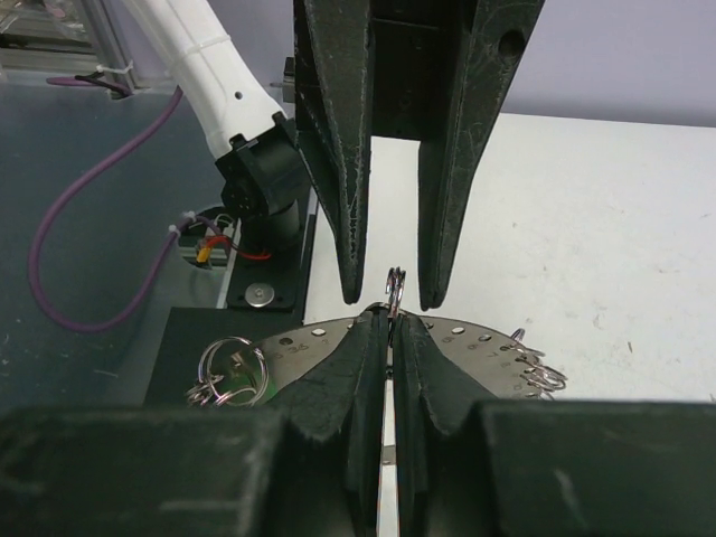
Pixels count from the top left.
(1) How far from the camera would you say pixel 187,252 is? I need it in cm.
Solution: 55.0 cm
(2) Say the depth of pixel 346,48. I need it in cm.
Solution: 13.3 cm
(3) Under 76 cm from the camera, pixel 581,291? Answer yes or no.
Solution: yes
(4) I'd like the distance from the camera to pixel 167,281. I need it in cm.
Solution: 53.3 cm
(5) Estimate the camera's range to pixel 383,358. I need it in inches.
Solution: 4.8 in
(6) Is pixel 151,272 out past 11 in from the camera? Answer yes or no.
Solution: yes
